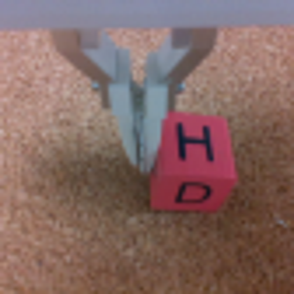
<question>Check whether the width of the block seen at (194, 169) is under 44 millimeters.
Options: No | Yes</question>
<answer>Yes</answer>
